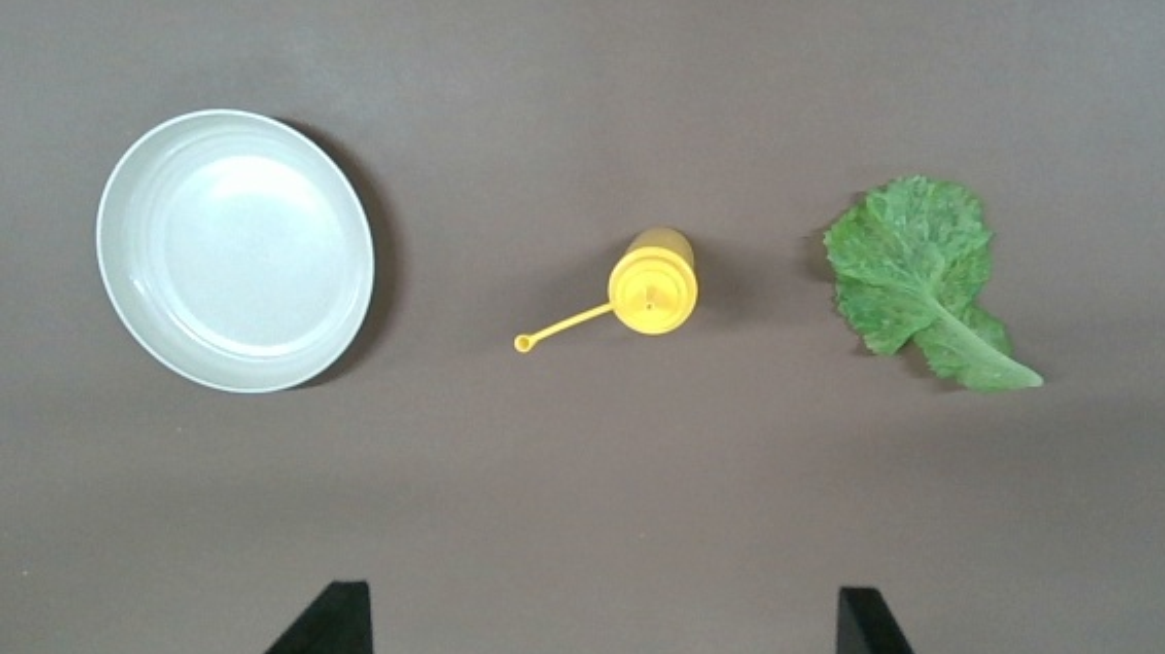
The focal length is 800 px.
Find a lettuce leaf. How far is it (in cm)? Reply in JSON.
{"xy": [908, 249], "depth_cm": 54.1}
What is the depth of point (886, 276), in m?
0.540
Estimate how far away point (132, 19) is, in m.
0.551
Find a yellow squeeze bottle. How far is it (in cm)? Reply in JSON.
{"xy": [651, 282], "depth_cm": 41.6}
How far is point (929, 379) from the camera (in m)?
0.575
